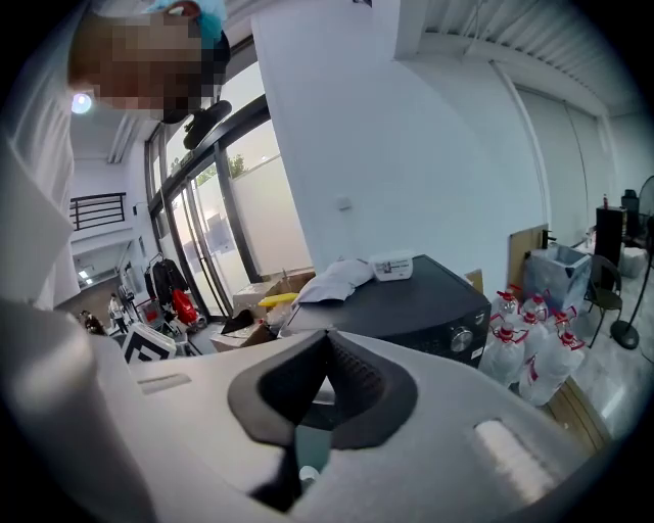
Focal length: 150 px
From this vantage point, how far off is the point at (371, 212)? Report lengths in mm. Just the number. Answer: 1047
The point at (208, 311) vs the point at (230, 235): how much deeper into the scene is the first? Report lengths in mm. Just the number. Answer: 642
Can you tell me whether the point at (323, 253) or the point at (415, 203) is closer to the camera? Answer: point at (415, 203)
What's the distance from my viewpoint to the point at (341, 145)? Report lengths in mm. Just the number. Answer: 961
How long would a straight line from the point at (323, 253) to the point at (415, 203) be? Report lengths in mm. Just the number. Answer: 770
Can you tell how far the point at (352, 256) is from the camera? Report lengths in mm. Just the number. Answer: 1166
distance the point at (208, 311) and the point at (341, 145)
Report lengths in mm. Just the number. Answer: 3265
